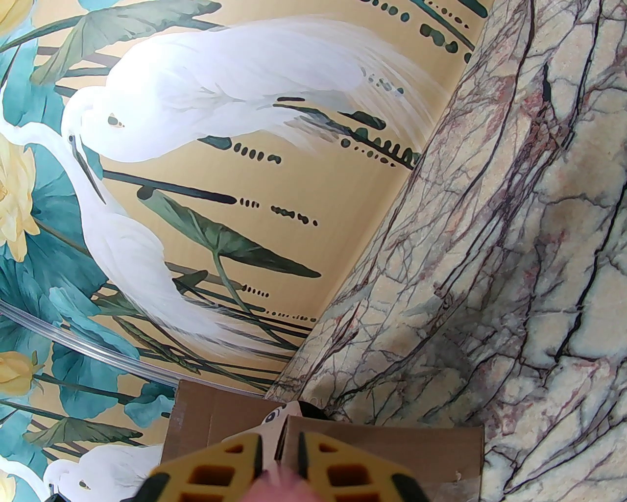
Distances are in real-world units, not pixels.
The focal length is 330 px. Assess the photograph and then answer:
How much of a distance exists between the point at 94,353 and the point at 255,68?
2.867 ft

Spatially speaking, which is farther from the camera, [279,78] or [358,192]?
[358,192]

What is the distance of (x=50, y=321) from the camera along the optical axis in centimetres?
80.1

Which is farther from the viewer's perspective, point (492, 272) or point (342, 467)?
point (492, 272)

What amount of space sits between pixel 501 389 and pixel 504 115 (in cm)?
26.3

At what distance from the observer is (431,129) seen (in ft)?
1.40

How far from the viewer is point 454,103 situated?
355 millimetres

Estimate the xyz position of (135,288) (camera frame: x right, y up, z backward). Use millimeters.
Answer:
(-322, -77, -673)

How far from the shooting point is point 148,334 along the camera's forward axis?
775 millimetres

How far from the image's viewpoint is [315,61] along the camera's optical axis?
38.5 cm

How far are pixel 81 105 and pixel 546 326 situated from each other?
25.71 inches

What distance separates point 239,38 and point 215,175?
0.22 metres

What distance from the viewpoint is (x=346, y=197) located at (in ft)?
1.69

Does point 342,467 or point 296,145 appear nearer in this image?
point 342,467

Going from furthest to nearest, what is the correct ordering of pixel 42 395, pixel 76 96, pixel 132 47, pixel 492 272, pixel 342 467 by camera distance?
pixel 42 395 → pixel 76 96 → pixel 132 47 → pixel 492 272 → pixel 342 467

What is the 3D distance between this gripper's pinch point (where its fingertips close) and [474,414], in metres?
0.21

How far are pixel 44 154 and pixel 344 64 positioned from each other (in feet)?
1.81

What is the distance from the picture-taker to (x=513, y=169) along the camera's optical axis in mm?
236

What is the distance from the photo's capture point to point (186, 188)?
0.52m

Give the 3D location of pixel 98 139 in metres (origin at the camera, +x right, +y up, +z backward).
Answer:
(-0.310, 0.193, -0.464)

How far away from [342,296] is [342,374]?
14.8 centimetres

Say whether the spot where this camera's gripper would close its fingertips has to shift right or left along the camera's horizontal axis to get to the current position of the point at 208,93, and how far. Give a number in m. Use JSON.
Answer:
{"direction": "left", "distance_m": 0.107}

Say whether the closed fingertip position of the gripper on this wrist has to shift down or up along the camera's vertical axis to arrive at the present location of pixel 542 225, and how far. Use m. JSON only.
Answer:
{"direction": "up", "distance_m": 0.072}

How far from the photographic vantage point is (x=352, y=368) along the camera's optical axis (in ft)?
1.45

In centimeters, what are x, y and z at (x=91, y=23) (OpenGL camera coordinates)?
(-29.4, 35.7, -33.5)

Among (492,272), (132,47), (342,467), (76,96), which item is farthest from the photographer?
(76,96)

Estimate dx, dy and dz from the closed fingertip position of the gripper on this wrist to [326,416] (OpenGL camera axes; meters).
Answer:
(0.066, -0.200, -0.368)
